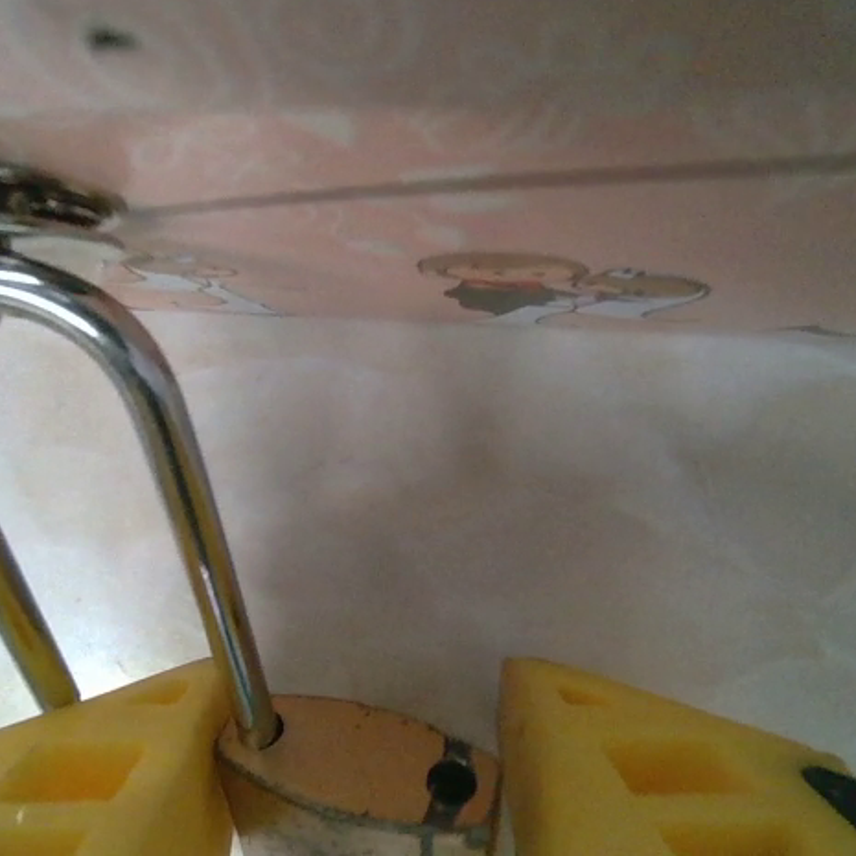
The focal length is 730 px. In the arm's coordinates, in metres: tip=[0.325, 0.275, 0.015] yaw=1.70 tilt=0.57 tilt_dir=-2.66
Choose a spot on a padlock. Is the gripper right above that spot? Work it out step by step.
Padlock: pixel (350, 768)
Spot straight below the gripper: (373, 695)
Error right in the image ≈ -0.001 m
Error up in the image ≈ -0.004 m
Image right, in the arm's axes = (cos(yaw), sin(yaw)) = (cos(1.70), sin(1.70)) = (-0.129, 0.992)
Image up, in the arm's axes = (-sin(yaw), cos(yaw)) = (-0.992, -0.129)
Move = error right × image right + error up × image up = -0.001 × (-0.129, 0.992) + (-0.004) × (-0.992, -0.129) = (0.004, 0.000) m
Goal = tip + move = (0.325, 0.275) + (0.004, 0.000) = (0.329, 0.275) m
Length of the move = √(0.004² + 0.000²) = 0.004 m
Lined up (within 0.02 m)? 0.004 < 0.02, so yes
